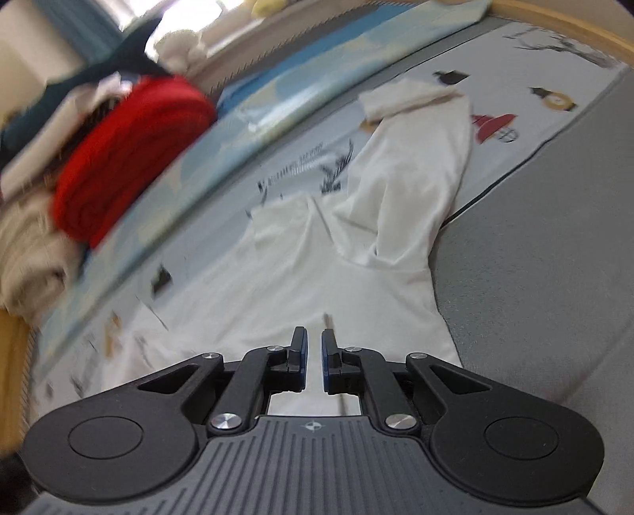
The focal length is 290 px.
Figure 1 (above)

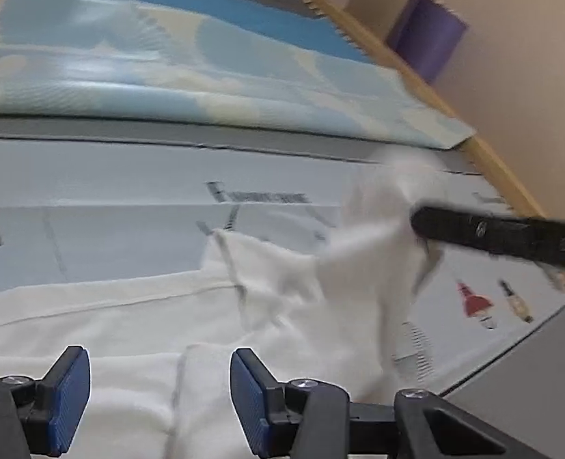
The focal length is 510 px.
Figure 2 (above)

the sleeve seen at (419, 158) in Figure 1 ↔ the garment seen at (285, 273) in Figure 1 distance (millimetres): 215
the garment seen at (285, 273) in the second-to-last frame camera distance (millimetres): 337
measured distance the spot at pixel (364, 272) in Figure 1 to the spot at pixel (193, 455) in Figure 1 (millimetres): 254
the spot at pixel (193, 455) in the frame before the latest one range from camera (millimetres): 45
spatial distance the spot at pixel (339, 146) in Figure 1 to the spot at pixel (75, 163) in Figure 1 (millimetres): 729
